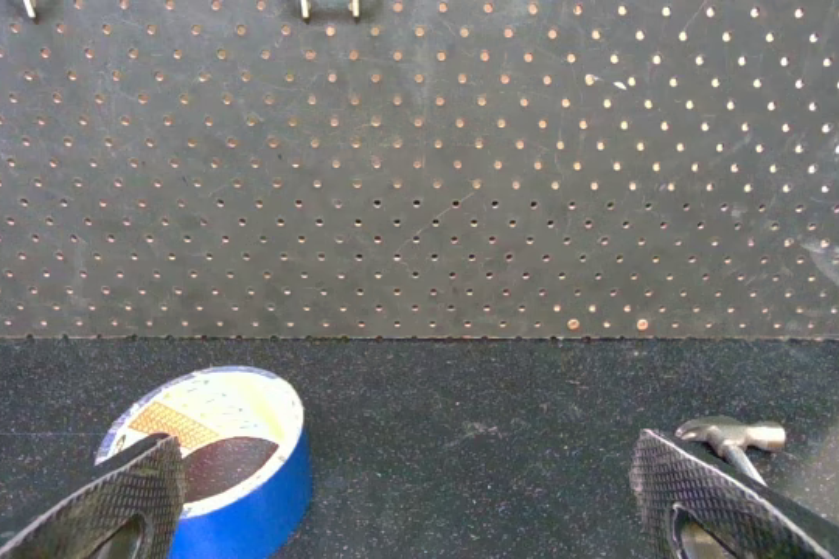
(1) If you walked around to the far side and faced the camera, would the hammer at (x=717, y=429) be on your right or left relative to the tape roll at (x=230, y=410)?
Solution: left
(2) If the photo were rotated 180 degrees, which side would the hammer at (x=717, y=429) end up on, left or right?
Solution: left
